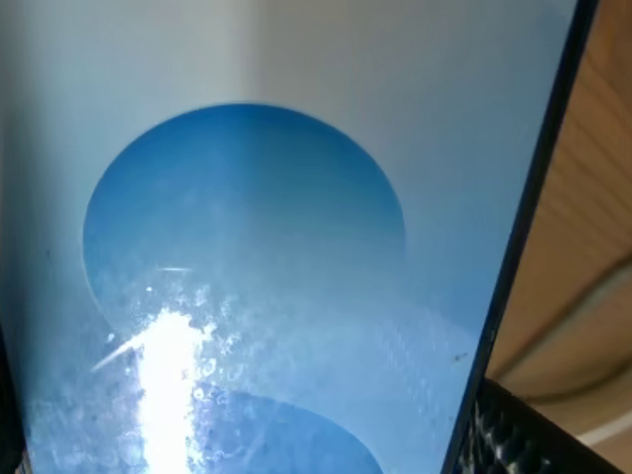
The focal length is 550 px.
**Question:** Tell me the distance between the camera and the spot at pixel (389, 289). Roughly is fine.
**Answer:** About 81 millimetres from the camera.

**Question:** For this image, determine the depth of the spot at pixel (138, 374). Roughly is fine.
**Answer:** Somewhere near 81 millimetres.

**Question:** Range to the spot at pixel (432, 267)? Roughly is fine.
**Answer:** The camera is 81 millimetres from the spot at pixel (432, 267).

**Question:** Tell me the distance from the viewpoint to the spot at pixel (313, 124). Roughly is fine.
**Answer:** Its depth is about 69 millimetres.

**Question:** how far is the spot at pixel (432, 267) from the spot at pixel (389, 289) in real life
Roughly is fine.
**Answer:** Around 7 millimetres.

